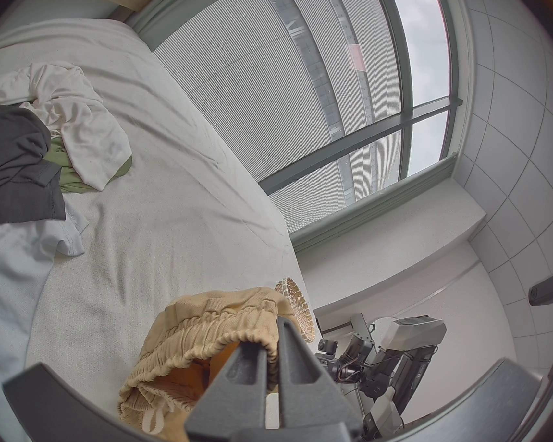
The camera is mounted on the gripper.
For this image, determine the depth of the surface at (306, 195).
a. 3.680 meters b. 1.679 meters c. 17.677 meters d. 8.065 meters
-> b
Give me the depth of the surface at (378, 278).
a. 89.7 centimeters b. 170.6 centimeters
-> b
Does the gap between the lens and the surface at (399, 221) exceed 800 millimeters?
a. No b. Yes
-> b
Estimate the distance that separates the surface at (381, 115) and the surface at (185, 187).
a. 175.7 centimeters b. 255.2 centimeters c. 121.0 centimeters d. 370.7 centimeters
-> a
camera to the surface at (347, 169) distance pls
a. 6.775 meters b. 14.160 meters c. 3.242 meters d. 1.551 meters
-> d
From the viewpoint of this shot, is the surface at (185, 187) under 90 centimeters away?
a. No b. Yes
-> b
